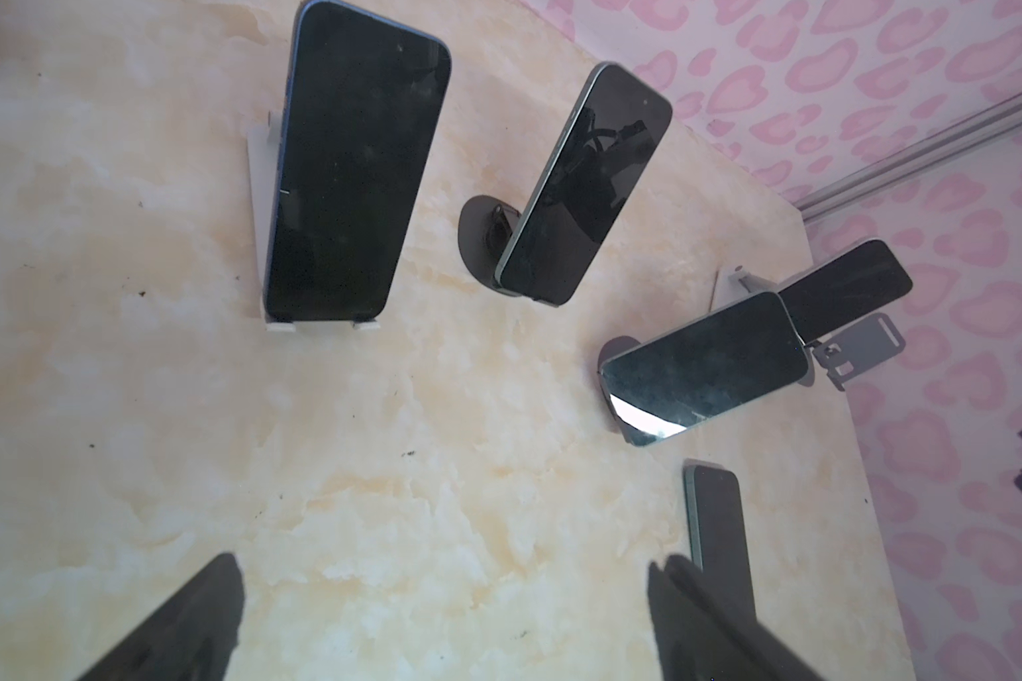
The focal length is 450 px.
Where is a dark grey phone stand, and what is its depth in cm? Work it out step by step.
Pixel: (486, 220)
Edge pixels: (488, 288), (489, 196)
Size in the image = √((489 - 488)² + (288 - 196)²) = 92 px
Real size ≈ 7.9 cm
Depth = focal length × real size / size in the image = 450 × 7.9 / 92 = 38.6 cm
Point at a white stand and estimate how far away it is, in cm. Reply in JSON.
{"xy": [265, 132], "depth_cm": 28.4}
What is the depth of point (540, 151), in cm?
43.6
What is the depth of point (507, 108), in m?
0.43
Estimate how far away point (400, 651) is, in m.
0.25
